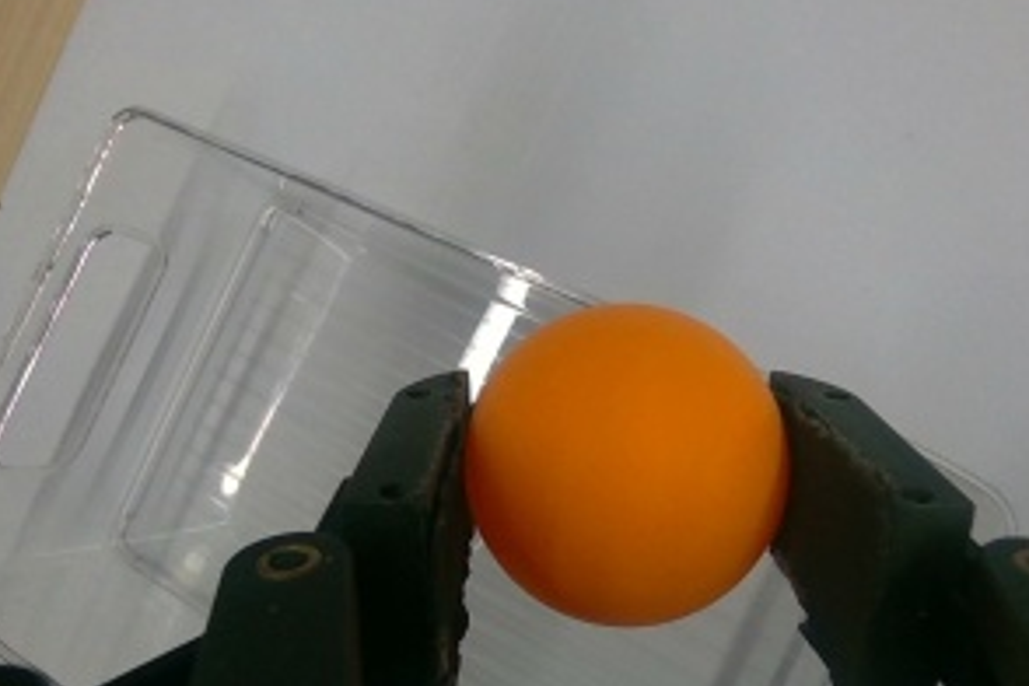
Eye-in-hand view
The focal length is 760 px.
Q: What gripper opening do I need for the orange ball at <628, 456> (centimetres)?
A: Close to 3.5 cm.
